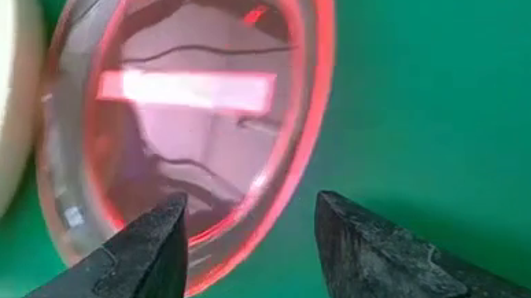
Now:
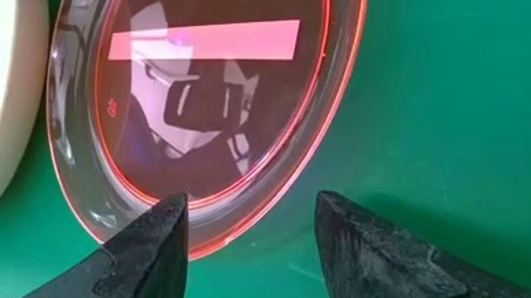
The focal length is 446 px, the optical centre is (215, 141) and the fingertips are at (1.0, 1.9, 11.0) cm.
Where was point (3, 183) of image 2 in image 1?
[0, 208]
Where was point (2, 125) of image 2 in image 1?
out of view
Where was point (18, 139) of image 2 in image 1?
[13, 167]
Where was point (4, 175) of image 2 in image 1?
[1, 200]
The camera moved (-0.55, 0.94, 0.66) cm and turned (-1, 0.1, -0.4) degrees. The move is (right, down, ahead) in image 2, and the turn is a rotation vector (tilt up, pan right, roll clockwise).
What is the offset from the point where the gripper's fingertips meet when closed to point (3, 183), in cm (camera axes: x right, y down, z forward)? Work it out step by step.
Same point in image 1: (0, 208)
Lens distortion: small
With the camera's turn undone = (0, 208) rotated by (1, -0.1, 0.4) degrees = (-1, 199)
Shift in y = 199 - 183 = 16 px
Pixels from centre = 199 - 141 = 58 px
Depth = (focal length * move down - pixels from centre * move ahead) / shift = (446 * 0.94 - 58 * 0.66) / 16 = (419.24 - 38.28) / 16 = 380.96 / 16 = 23.8 cm
Right of the camera = (x - centre x) * depth / focal length = (3 - 215) * 23.8 / 446 = -11.3 cm
Down from the camera = (y - centre y) * depth / focal length = (183 - 141) * 23.8 / 446 = 2.2 cm
From the fingertips = (right, down, depth) - fingertips = (-11.3, 2.2, 23.8) - (1.0, 1.9, 11.0) = (-12.3, 0.3, 12.8) cm
Between the fingers? no
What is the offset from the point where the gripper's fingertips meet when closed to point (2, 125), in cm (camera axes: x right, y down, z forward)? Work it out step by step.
Same point in image 1: out of view, so can't triangulate
Depth: about 22.4 cm
Right of the camera = (x - centre x) * depth / focal length = (2 - 215) * 22.4 / 446 = -10.7 cm
Down from the camera = (y - centre y) * depth / focal length = (125 - 141) * 22.4 / 446 = -0.8 cm
From the fingertips = (right, down, depth) - fingertips = (-10.7, -0.8, 22.4) - (1.0, 1.9, 11.0) = (-11.7, -2.7, 11.4) cm
Between the fingers? no
